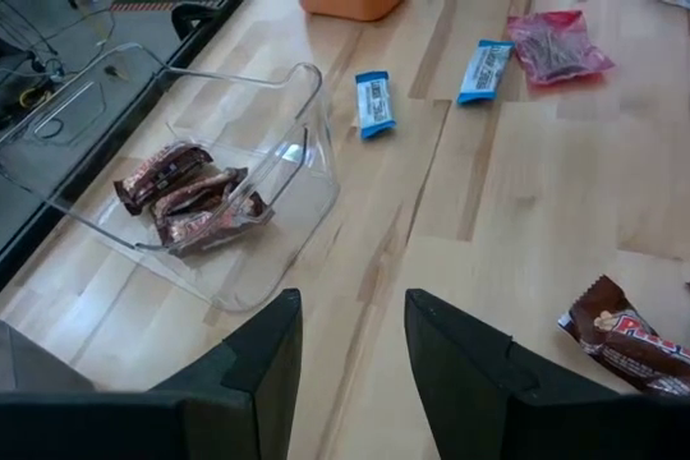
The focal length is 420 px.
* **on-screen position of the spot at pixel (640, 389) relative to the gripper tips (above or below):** below
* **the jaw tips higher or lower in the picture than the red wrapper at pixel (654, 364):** higher
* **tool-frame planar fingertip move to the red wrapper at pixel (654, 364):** right: 15.8 centimetres, then down: 7.6 centimetres
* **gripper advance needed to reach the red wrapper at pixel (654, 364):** 7.4 centimetres
